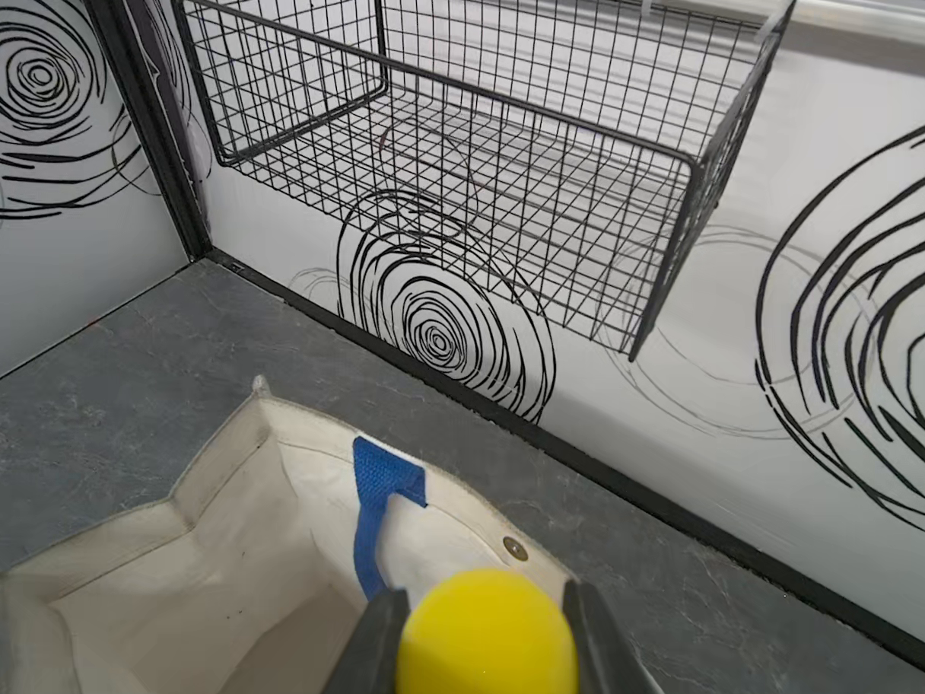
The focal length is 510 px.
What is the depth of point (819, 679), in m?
0.402
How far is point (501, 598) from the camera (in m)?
0.082
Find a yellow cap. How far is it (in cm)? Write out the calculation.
Position in the image: (484, 658)
Edge pixels: (396, 673), (576, 673)
Size in pixels = 576 − 396 = 180 px
True size ≈ 2.7 cm
Distance = focal length × true size / size in pixels = 510 × 2.7 / 180 = 7.7 cm
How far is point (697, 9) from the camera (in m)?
0.265
